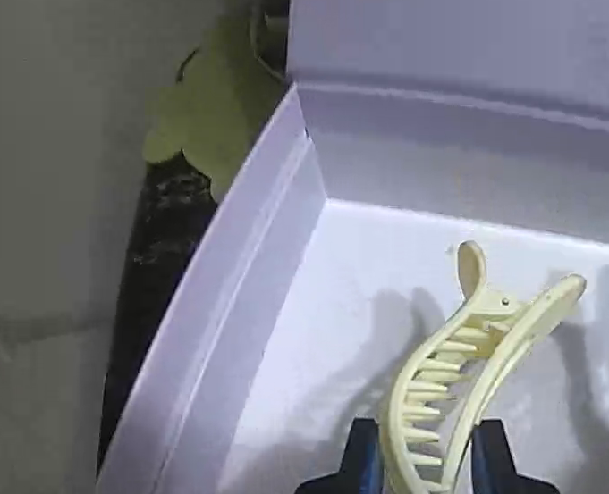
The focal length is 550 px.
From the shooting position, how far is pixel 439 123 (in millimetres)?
163

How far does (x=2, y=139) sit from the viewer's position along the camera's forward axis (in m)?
0.39

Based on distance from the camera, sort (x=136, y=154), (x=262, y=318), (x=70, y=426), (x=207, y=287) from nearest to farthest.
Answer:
(x=207, y=287) → (x=262, y=318) → (x=136, y=154) → (x=70, y=426)

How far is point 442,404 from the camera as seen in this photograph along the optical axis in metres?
0.12

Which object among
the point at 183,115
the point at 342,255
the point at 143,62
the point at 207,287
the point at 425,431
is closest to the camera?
the point at 425,431

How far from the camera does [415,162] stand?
0.591 ft

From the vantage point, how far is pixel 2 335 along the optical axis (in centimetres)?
64.5

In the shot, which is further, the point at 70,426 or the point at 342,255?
the point at 70,426

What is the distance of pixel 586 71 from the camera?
0.14 metres

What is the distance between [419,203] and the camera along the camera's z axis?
0.639ft

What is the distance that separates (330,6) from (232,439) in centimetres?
13.5

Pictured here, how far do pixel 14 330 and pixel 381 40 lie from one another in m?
0.64

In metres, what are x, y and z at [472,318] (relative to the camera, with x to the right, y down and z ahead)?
(0.039, 0.017, 0.125)

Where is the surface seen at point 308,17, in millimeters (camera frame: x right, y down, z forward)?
(-1, -71, 162)

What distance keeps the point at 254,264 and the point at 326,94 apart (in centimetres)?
5.8

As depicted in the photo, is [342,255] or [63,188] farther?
[63,188]

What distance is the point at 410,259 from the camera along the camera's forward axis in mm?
189

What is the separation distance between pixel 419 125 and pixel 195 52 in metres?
0.19

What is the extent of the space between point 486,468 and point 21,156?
0.43 meters

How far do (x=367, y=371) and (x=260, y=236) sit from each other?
0.175ft

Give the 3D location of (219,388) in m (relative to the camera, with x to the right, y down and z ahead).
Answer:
(-0.025, 0.039, 0.152)

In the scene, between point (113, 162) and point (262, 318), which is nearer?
point (262, 318)

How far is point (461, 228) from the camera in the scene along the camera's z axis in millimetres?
192
